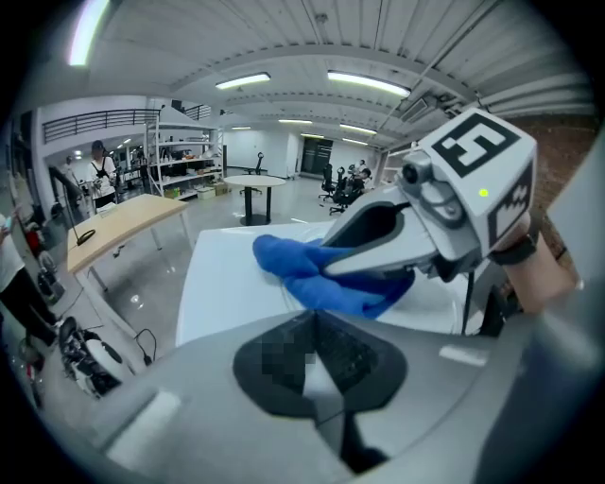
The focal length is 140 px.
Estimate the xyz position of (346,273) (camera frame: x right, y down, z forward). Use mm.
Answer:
(34, 30, 120)

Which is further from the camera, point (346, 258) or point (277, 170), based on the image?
point (277, 170)

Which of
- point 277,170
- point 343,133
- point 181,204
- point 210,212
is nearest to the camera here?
point 181,204

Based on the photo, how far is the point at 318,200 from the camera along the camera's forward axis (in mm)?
4027

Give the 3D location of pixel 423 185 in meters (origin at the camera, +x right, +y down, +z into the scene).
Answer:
(0.089, -0.042, 0.088)

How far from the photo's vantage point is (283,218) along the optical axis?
2.659 m

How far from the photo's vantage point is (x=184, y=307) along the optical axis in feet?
0.338

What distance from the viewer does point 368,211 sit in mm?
133

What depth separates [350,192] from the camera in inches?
114.48

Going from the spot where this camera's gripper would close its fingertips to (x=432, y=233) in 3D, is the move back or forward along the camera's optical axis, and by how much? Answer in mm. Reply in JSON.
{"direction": "back", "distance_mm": 28}

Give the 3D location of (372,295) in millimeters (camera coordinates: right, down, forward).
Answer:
(60, 51, 120)

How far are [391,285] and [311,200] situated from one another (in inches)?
156.61

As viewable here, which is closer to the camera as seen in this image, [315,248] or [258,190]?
[315,248]

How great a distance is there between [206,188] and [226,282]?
4.220 m

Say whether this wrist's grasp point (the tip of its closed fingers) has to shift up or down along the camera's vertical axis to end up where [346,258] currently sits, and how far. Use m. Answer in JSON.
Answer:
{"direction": "up", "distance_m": 0.037}

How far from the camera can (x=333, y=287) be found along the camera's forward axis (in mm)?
121

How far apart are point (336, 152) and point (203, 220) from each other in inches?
212.29

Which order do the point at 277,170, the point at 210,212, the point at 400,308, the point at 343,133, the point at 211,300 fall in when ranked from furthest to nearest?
the point at 277,170 > the point at 343,133 > the point at 210,212 > the point at 400,308 > the point at 211,300

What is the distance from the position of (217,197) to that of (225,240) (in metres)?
3.987

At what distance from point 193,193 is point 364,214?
13.886 ft

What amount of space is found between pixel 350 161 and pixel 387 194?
20.739ft

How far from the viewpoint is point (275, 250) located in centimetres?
13.7

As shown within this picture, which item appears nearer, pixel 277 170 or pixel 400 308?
pixel 400 308

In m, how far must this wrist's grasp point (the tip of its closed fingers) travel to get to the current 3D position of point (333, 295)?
0.016

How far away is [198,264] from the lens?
0.152 metres

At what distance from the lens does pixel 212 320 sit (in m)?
0.101

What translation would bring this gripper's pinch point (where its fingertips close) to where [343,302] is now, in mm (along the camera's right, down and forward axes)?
(22, 0, 3)
